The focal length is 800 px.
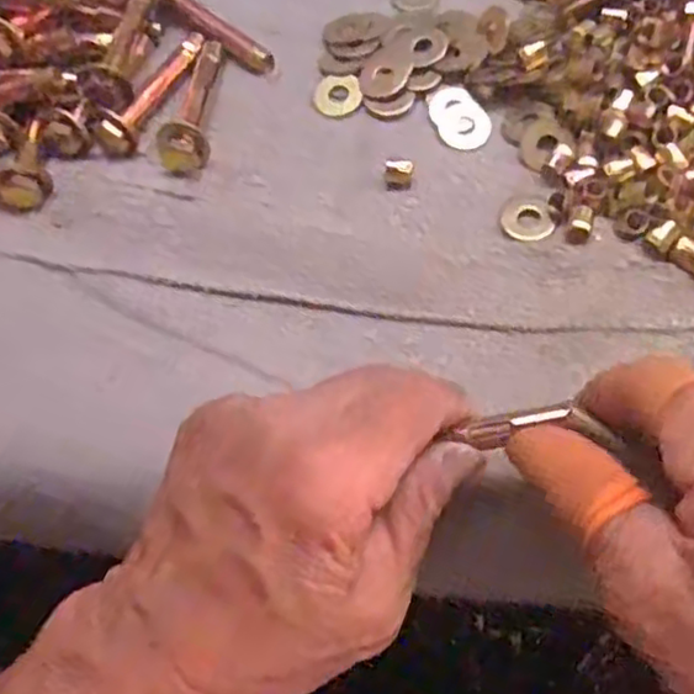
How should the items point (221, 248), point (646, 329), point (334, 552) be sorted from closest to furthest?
point (334, 552)
point (646, 329)
point (221, 248)

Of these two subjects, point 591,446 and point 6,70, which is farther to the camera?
point 6,70

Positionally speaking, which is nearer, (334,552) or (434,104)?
(334,552)

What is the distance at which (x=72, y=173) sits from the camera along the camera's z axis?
0.320 m

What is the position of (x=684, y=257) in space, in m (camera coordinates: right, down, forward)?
(0.118, -0.031, 0.269)

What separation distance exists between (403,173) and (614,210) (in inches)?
3.19

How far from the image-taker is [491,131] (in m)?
0.312

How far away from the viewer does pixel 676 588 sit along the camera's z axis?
0.607ft

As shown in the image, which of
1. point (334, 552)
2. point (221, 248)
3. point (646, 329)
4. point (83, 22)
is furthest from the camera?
point (83, 22)

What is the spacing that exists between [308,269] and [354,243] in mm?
21

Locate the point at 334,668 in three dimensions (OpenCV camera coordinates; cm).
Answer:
(-0.3, 8.2, 20.9)

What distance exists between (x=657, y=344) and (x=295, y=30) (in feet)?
0.693

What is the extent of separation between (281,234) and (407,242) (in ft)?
0.154

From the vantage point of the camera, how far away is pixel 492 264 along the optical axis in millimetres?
285

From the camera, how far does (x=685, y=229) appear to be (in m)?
0.268

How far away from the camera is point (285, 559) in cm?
19.4

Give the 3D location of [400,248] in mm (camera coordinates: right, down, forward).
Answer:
(20, -37, 296)

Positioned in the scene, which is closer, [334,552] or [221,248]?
[334,552]

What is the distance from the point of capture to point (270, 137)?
0.328 metres

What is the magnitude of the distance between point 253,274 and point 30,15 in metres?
0.144

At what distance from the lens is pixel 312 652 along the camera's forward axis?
205 mm

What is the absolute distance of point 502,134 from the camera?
31.1 centimetres

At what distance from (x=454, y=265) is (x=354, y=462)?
4.46 inches
